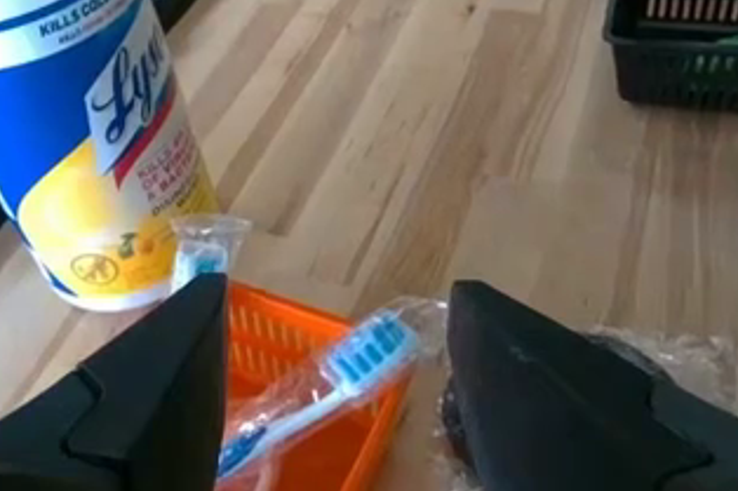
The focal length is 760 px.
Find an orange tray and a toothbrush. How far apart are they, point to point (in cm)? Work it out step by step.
Orange tray: at (278, 330), depth ~ 33.5 cm
Toothbrush: at (363, 365), depth ~ 28.4 cm
Difference in the image plane ~ 3.1 cm
Depth difference = 33.5 - 28.4 = 5.1 cm
Total distance = sqrt(difference in the image plane**2 + depth difference**2) = sqrt(3.1**2 + 5.1**2) = 6.0 cm
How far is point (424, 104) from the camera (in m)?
0.488
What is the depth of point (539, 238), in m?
0.394
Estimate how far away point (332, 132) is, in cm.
48.8
